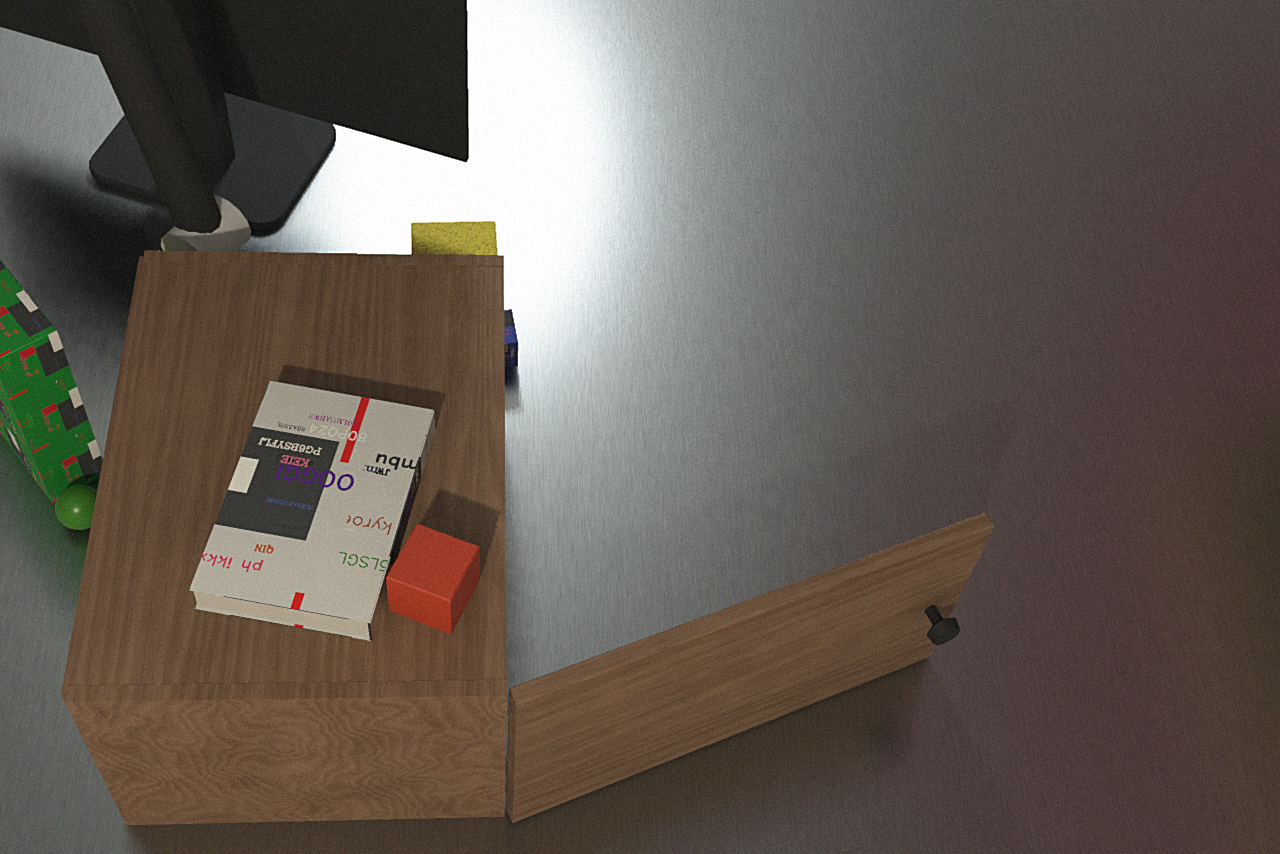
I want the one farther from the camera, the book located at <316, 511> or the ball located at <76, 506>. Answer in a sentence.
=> Of the book located at <316, 511> and the ball located at <76, 506>, the camera is farther from the ball.
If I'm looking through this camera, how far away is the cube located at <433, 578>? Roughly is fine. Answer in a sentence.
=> The distance from the camera to the cube located at <433, 578> is 105 cm.
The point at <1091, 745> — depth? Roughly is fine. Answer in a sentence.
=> From the lens, the point at <1091, 745> is about 132 cm away.
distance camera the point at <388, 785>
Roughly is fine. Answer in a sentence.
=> In this image, the depth of the point at <388, 785> is roughly 117 cm.
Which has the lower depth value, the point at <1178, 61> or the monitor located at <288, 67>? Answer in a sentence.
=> Looking at the point at <1178, 61> and the monitor located at <288, 67>, what sits nearer the lens is the monitor located at <288, 67>.
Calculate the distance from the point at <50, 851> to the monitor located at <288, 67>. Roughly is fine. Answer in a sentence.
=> The point at <50, 851> and the monitor located at <288, 67> sit about 75 cm from each other.
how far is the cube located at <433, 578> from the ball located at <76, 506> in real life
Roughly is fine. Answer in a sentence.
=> The estimated distance from the cube located at <433, 578> to the ball located at <76, 506> is 44 cm.
